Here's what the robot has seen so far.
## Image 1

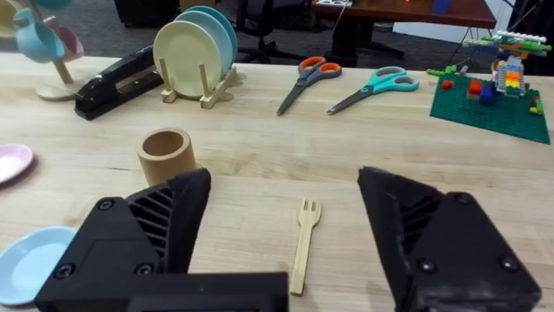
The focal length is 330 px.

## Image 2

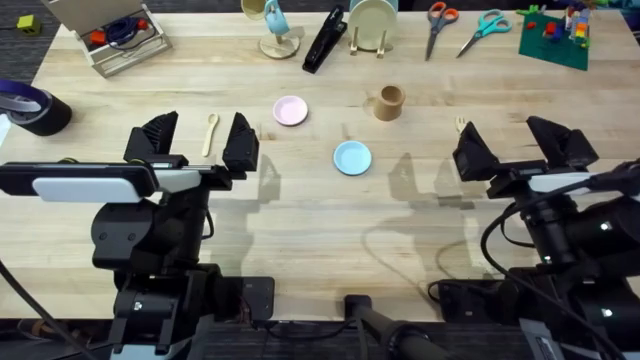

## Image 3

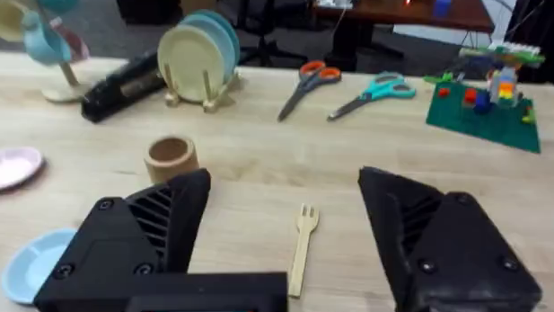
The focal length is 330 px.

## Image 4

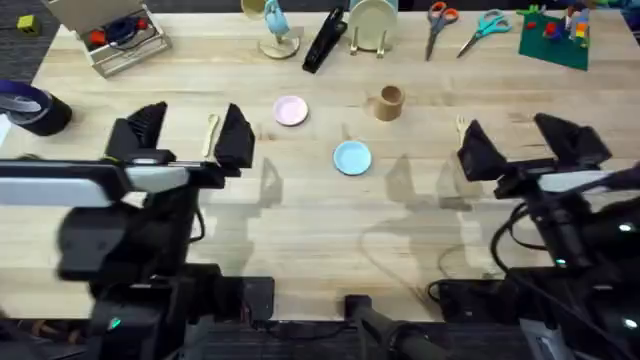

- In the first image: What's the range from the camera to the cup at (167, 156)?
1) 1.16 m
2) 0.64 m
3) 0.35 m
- 3
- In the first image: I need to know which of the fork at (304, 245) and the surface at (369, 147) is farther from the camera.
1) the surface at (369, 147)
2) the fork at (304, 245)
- 1
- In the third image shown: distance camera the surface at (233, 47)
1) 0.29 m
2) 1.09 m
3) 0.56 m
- 3
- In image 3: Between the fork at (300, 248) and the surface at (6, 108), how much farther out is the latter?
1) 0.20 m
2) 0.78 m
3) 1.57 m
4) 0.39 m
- 1
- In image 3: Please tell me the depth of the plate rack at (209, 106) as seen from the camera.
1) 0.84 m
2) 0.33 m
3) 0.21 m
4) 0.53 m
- 4
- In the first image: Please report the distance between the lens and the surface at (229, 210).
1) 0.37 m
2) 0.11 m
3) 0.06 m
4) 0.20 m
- 1
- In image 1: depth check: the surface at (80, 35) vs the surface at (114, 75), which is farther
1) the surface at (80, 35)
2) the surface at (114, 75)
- 1
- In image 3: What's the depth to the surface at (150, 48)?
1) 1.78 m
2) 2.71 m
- 2
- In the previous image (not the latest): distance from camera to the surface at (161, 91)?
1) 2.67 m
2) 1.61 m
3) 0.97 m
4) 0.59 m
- 4
